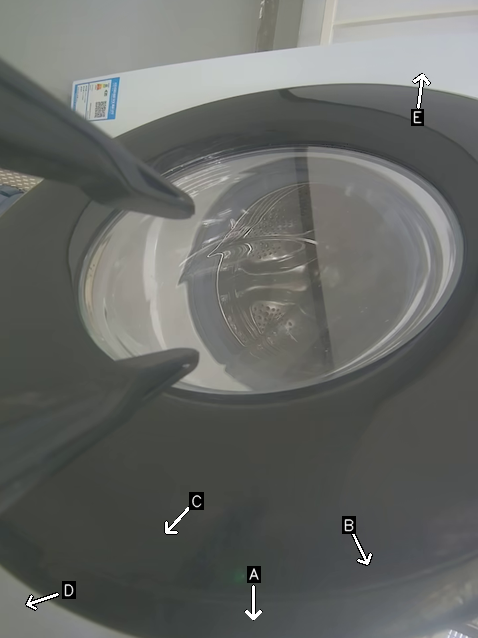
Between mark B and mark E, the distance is 44.1 centimeters.
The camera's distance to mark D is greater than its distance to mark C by 62.5 centimeters.
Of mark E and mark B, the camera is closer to mark B.
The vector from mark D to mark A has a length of 99.1 centimeters.
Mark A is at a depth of 11.4 centimeters.
